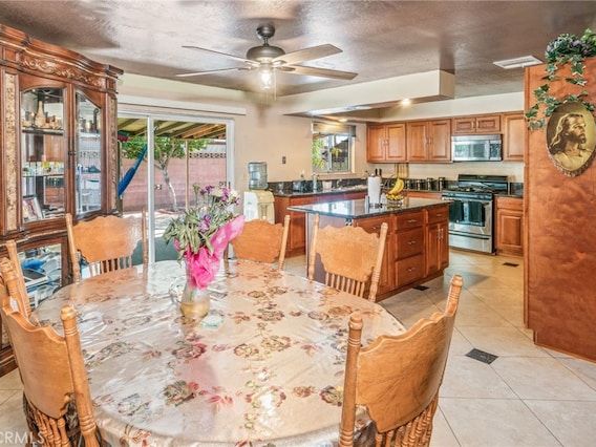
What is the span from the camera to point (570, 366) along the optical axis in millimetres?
2755

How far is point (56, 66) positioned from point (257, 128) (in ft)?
11.0

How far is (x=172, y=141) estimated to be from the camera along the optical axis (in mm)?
5450

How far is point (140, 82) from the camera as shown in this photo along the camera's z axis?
15.8ft

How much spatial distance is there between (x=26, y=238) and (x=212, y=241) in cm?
204

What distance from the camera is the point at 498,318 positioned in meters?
3.65

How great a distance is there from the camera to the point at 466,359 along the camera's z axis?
288cm

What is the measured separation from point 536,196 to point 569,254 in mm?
458

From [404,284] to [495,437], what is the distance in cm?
224

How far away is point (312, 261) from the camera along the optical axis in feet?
7.50

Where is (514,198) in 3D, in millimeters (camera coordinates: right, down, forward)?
(3076, -350, 5879)

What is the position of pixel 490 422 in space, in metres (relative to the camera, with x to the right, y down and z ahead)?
(1.00, 1.04, 2.16)

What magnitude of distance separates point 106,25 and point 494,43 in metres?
3.12

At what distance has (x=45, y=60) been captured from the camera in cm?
296

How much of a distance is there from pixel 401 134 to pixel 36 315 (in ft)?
22.1

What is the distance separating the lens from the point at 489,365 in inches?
110

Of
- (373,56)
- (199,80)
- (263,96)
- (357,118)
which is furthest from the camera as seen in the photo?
(357,118)

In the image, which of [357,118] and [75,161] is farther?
[357,118]

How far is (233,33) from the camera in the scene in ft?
10.6

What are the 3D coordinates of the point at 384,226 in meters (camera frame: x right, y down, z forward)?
(0.42, 0.01, 2.03)

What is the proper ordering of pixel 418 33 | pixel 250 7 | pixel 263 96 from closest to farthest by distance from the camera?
pixel 250 7 < pixel 418 33 < pixel 263 96

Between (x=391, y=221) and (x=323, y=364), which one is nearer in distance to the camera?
(x=323, y=364)
